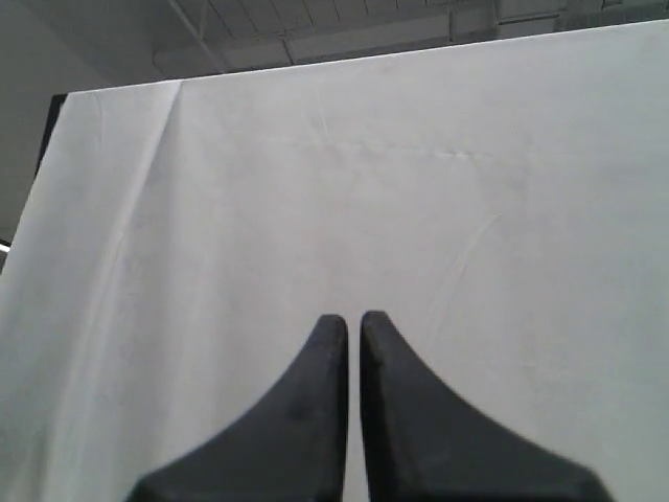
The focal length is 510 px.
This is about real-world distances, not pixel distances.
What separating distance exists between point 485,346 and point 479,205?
103 mm

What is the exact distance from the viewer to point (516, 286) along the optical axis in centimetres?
35.8

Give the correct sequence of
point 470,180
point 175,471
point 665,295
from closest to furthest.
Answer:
1. point 175,471
2. point 665,295
3. point 470,180

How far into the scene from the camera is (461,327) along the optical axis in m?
0.360

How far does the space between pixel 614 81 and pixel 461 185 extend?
0.135m

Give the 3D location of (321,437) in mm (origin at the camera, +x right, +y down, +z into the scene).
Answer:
(-2, 27, 68)

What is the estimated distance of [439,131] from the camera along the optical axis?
416 mm

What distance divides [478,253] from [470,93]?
135 mm

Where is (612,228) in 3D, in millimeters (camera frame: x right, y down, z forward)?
(189, -1, 352)

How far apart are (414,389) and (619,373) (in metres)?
0.299

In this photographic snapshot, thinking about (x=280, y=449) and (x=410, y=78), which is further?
(x=410, y=78)

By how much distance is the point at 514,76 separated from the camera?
41.2 cm

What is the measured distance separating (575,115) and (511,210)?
8.8 cm

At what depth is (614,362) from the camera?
0.325 metres

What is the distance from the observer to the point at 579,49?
15.92 inches

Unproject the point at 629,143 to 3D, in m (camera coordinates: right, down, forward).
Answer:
(0.210, -0.061, 0.368)

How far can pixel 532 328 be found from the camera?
0.345 metres

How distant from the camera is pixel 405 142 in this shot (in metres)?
0.421

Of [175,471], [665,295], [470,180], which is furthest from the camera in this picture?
[470,180]

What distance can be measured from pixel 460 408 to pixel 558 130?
35.9cm

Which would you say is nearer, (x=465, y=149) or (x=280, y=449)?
(x=280, y=449)

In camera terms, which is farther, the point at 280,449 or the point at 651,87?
the point at 651,87

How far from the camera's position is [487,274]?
1.202 ft
